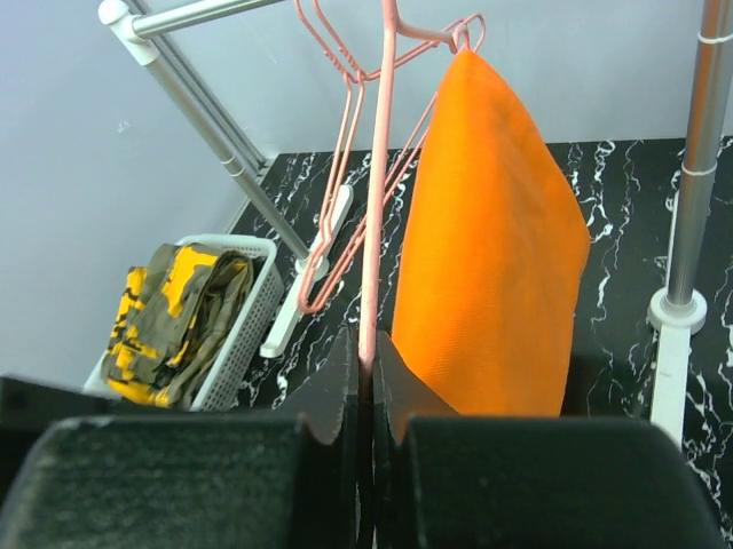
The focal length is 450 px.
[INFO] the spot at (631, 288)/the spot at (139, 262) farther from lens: spot at (139, 262)
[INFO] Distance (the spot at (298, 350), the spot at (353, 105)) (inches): 19.1
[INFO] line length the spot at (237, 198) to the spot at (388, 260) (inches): 20.6
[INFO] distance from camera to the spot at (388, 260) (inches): 30.6
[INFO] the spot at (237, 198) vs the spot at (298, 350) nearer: spot at (298, 350)
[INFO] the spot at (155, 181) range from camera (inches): 36.5
